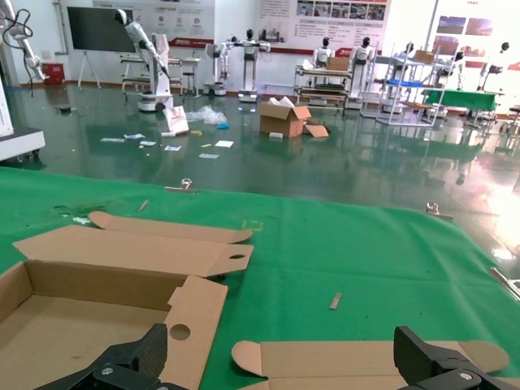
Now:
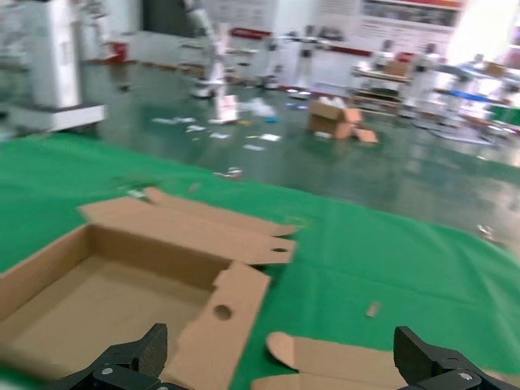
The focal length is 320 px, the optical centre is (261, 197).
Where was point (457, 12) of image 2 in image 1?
[384, 6]
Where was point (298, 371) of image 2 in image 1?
[267, 378]
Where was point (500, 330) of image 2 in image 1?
[454, 299]
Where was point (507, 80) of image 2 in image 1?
[437, 66]
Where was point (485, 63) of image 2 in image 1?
[416, 52]
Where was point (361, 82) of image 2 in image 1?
[306, 80]
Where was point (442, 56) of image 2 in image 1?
[377, 48]
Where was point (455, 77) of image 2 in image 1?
[392, 67]
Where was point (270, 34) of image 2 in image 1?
[211, 41]
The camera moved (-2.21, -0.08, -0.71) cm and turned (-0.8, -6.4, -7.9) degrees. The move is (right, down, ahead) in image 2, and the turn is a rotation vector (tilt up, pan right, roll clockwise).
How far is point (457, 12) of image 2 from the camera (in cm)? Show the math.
Match in image 1: (384, 6)
Lens distortion: small
With the camera's turn undone = (384, 6) rotated by (0.8, 6.4, 7.9) degrees = (456, 11)
Parallax in x = 456 − 457 = -1 px, too small to triangulate
Depth ≈ 504.2 cm
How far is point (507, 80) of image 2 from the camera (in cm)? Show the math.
Match in image 1: (437, 66)
Lens distortion: small
With the camera's turn undone = (437, 66) rotated by (0.8, 6.4, 7.9) degrees = (507, 81)
Parallax in y = 81 − 80 = 1 px, too small to triangulate
Depth ≈ 458.2 cm
